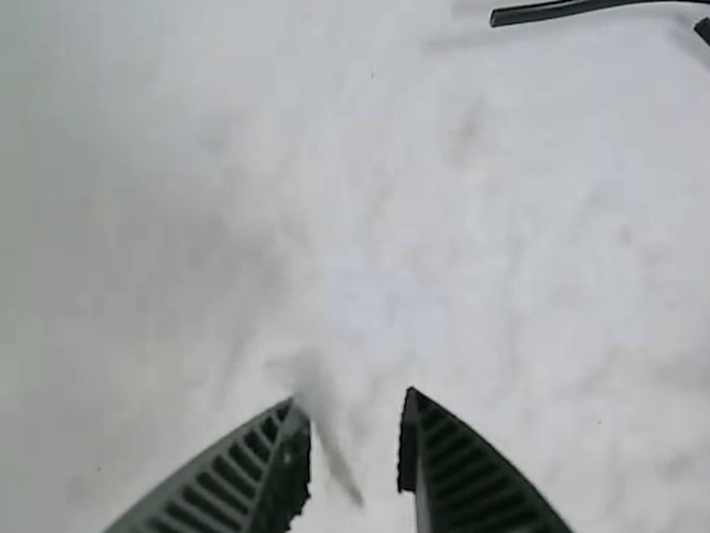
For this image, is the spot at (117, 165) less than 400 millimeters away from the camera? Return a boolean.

True

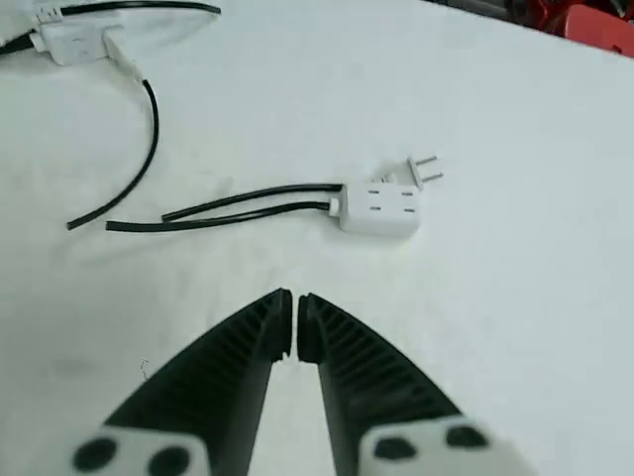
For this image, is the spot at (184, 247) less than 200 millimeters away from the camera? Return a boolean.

False

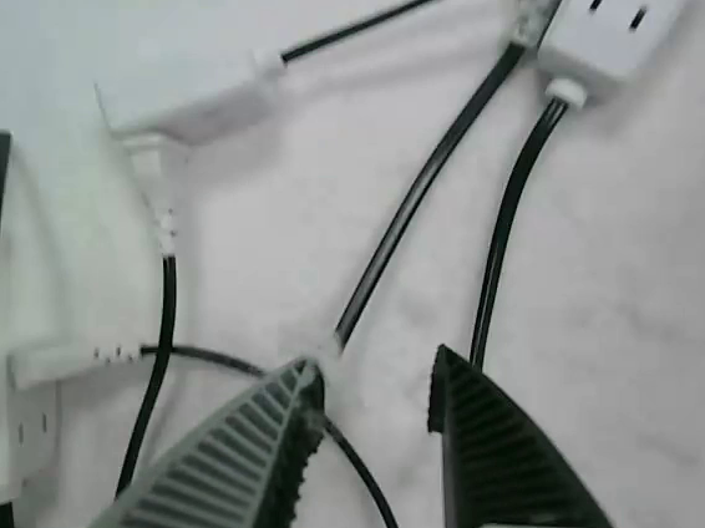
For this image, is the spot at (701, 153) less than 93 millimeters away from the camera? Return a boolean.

False

